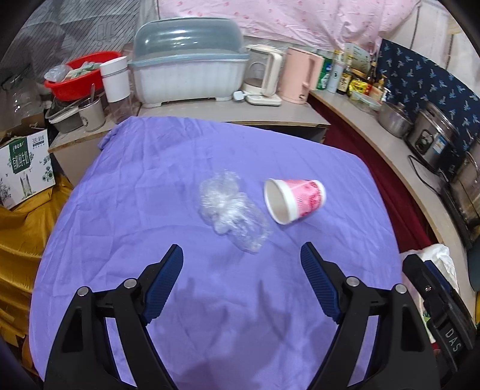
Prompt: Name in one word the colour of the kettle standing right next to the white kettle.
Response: Pink

Prompt: distance camera the dish-rack box seen at (187, 61)
Roughly is fine.
Response: 43 cm

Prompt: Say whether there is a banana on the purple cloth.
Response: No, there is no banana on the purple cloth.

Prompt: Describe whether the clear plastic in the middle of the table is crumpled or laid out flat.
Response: The clear plastic is crumpled.

